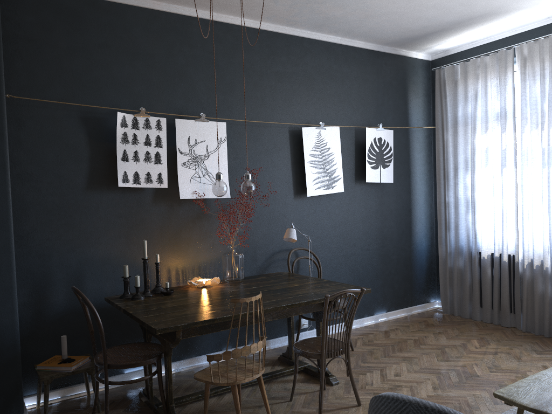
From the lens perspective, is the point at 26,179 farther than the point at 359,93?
No

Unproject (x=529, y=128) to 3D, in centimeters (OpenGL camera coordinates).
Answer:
(241, 82, -455)

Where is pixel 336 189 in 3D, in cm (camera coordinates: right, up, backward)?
(60, 25, -476)

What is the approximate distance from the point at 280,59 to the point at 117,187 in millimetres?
1948

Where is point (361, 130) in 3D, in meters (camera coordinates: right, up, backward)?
(0.91, 0.90, -5.07)

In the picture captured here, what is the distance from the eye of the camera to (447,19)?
4.45 metres

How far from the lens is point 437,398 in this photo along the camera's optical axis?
3.26 metres

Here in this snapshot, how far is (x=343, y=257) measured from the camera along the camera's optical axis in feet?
16.3

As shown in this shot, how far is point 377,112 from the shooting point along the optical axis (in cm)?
519

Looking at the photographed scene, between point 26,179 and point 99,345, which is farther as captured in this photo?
point 99,345

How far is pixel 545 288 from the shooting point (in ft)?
14.6

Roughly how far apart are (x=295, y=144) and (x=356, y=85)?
1.03 meters

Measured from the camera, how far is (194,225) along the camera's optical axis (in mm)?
4042

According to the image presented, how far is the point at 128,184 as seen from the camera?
11.9ft

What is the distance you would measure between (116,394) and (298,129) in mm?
2786

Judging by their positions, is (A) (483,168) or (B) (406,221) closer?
(A) (483,168)

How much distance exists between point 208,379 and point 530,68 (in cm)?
399

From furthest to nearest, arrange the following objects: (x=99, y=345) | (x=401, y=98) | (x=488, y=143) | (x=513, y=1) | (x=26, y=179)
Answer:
(x=401, y=98) > (x=488, y=143) > (x=513, y=1) > (x=99, y=345) > (x=26, y=179)

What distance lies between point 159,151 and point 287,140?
130 cm

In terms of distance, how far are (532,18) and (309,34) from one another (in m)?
2.09

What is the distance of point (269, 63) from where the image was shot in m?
4.43

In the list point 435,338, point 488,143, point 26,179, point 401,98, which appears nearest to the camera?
point 26,179

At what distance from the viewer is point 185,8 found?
12.9 ft
